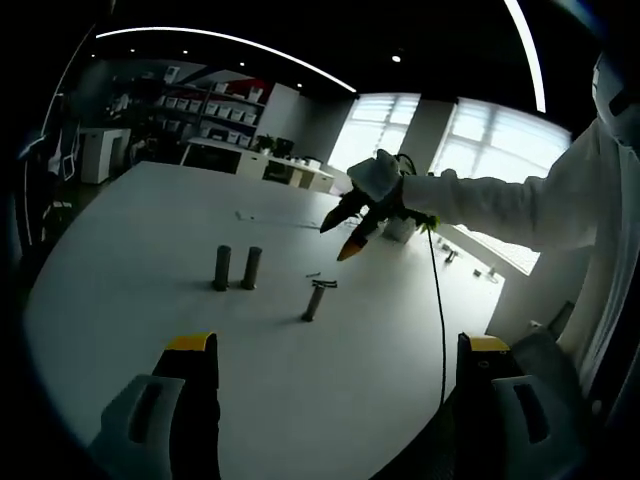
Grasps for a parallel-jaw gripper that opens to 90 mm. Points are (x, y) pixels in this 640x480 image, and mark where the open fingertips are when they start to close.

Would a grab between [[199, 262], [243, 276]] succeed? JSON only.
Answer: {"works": true}

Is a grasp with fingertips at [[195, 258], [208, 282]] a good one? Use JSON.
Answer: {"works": false, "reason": "misses"}

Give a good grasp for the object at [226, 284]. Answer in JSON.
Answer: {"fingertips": [[207, 262], [237, 272]]}

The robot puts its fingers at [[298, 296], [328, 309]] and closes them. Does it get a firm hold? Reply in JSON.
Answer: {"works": true}

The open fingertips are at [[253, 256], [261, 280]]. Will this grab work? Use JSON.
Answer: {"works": true}

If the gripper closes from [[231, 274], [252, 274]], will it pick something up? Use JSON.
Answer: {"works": false, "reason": "finger_hits_object"}

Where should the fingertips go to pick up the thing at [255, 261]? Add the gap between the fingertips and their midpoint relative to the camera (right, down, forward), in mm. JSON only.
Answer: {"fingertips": [[239, 267], [265, 269]], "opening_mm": 40, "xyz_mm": [-119, 35, 293]}

